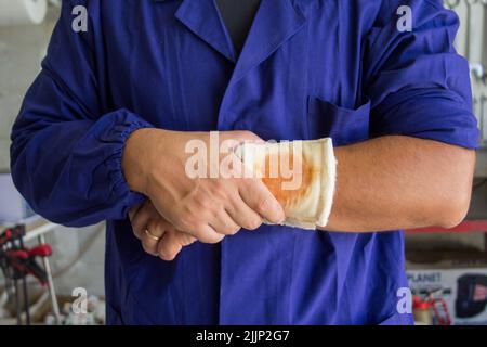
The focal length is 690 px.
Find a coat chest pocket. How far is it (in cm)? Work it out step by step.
Location: (338, 121)
Edge pixels: (307, 116), (368, 128)
Size in the image = sqrt((368 - 307)**2 + (128 - 116)**2) = 62 px
Actual size ~ 9.5 cm
Depth = focal length * actual size / size in the image = 690 * 9.5 / 62 = 105.7 cm
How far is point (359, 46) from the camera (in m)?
1.070
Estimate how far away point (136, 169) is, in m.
0.990
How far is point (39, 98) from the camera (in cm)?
112.9
